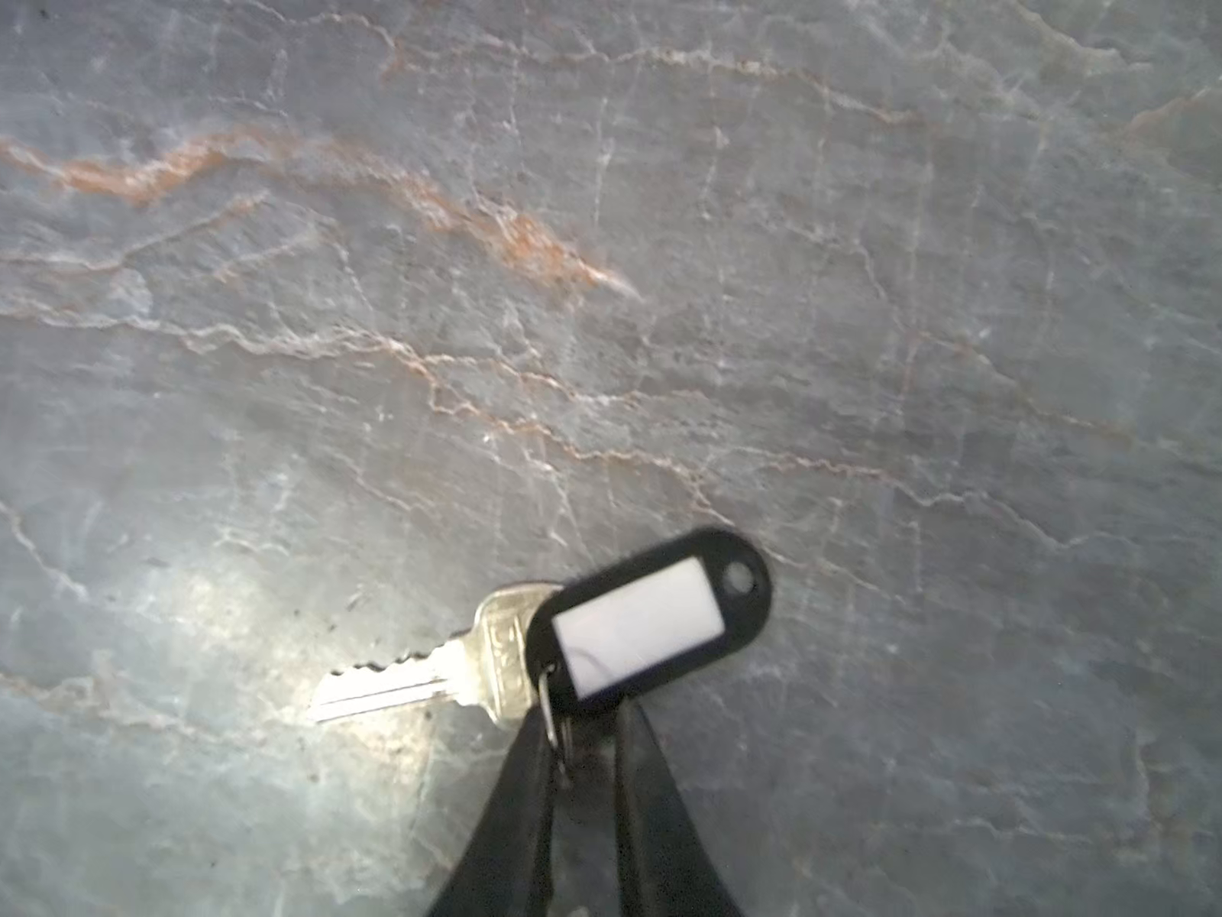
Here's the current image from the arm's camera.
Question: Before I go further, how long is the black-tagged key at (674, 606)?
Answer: 4.9 cm.

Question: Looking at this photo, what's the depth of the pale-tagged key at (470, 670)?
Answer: 9.8 cm.

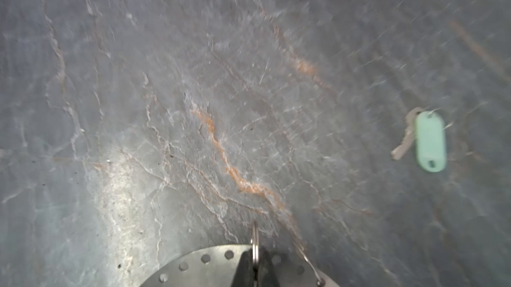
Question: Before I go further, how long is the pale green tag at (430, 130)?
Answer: 5.0 cm.

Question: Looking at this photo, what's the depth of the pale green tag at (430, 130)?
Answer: 17.9 cm.

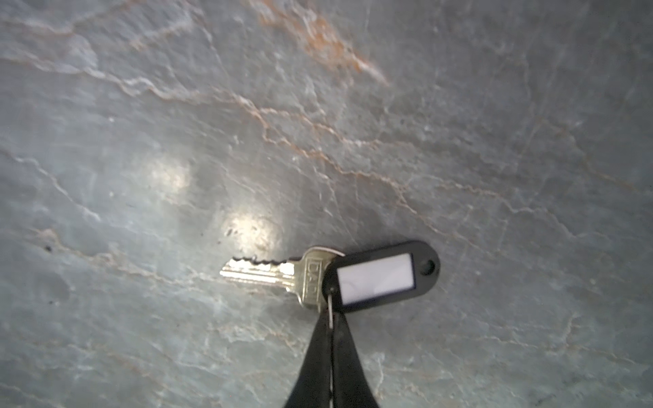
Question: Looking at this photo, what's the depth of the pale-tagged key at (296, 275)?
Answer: 9.6 cm.

